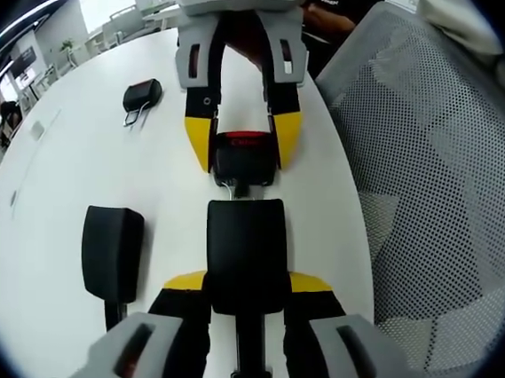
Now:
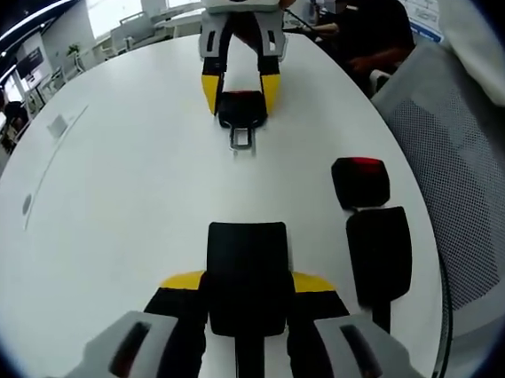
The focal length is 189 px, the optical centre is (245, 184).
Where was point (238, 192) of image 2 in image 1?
[129, 178]
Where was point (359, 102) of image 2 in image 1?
hidden
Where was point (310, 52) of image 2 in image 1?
hidden
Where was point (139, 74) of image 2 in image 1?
[102, 76]
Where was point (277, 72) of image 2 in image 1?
moved
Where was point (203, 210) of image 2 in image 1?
[104, 193]
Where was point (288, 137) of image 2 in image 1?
hidden
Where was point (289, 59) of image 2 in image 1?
hidden
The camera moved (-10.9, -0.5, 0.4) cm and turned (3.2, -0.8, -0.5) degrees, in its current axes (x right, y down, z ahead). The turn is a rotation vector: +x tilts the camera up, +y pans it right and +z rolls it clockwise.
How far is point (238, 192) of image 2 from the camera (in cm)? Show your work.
In image 1: (129, 178)
Lens distortion: too large to triangulate
Depth by eye ~ 16.3 cm
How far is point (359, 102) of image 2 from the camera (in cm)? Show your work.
In image 1: hidden, so can't triangulate
Depth by eye ~ 25.1 cm
